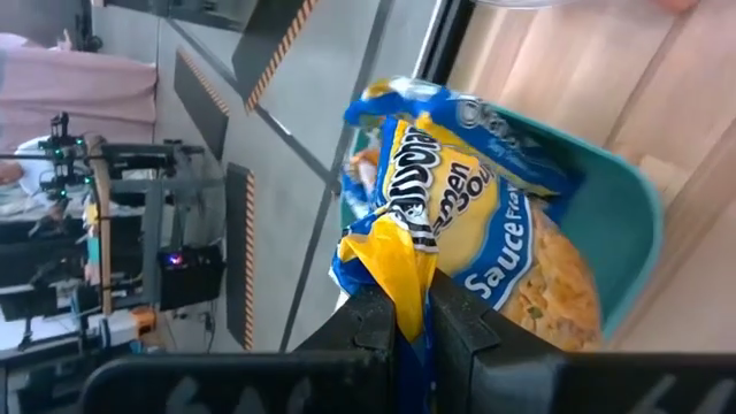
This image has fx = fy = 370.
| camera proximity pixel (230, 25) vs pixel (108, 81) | Pixel (230, 25). |
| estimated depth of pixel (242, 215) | 2.76 m. |
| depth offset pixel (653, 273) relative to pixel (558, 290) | 0.08 m. |
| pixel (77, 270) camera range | 3.14 m. |
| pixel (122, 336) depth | 4.45 m. |
